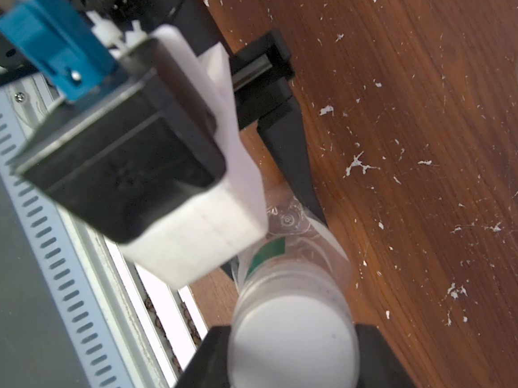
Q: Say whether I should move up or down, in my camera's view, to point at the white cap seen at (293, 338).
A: up
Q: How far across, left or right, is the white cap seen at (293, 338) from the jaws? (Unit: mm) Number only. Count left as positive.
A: -3
